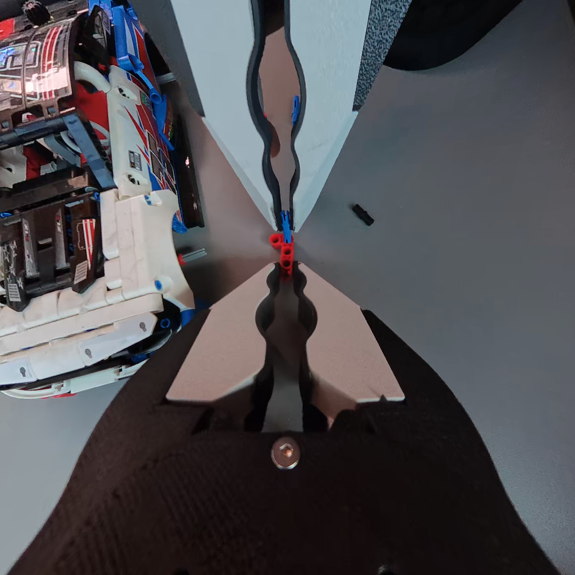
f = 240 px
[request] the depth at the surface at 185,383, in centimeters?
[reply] 6.8 centimeters
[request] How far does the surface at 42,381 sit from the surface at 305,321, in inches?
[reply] 5.1 inches
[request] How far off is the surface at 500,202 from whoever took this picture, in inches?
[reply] 6.0 inches
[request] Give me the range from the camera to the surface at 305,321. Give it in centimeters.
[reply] 10.6 centimeters
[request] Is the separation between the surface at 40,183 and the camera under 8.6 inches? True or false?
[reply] True
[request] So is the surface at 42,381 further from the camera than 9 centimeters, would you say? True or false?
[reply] True
